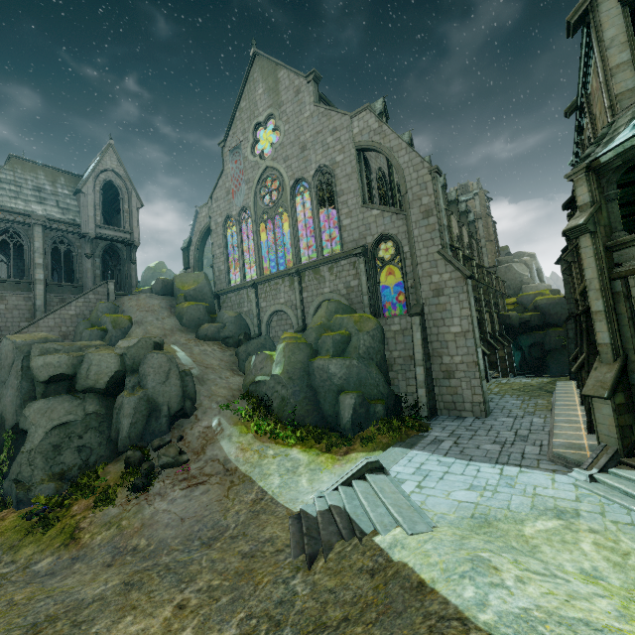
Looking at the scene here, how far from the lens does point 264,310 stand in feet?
87.3

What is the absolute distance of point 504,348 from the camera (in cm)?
3681

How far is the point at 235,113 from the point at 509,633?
117 ft

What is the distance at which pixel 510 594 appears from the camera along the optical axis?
473 centimetres

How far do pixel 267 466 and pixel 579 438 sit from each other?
40.2 feet

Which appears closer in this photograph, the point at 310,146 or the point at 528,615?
the point at 528,615

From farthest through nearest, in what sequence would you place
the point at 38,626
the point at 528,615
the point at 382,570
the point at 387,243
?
the point at 387,243, the point at 38,626, the point at 382,570, the point at 528,615

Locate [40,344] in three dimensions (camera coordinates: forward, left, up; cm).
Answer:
(1716, 1498, -147)

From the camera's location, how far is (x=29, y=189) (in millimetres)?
26750

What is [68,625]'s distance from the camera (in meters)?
6.96

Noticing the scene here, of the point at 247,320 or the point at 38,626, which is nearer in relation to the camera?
the point at 38,626

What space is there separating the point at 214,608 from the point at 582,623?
6.98 m

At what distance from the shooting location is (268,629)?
20.2ft

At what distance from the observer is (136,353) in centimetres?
1700

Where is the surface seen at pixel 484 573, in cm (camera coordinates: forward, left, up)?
(516, -272, -417)

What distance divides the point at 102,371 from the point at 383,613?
16667 mm

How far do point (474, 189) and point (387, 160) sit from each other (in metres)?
41.4

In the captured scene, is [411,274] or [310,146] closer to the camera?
[411,274]

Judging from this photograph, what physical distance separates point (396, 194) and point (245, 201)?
43.3 feet

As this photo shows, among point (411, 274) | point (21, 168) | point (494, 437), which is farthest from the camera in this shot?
point (21, 168)

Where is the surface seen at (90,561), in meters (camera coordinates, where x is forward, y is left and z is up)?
(10.27, 7.33, -7.88)

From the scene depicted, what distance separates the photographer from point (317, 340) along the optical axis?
19484 mm

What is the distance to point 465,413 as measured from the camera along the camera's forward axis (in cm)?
1720
